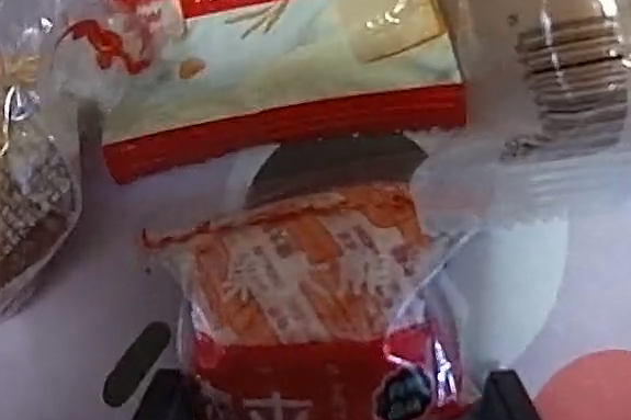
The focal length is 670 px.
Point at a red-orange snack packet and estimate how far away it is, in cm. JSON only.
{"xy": [323, 349], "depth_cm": 10.0}
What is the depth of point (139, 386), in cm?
13.1
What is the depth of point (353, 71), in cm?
11.5
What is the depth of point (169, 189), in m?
0.129
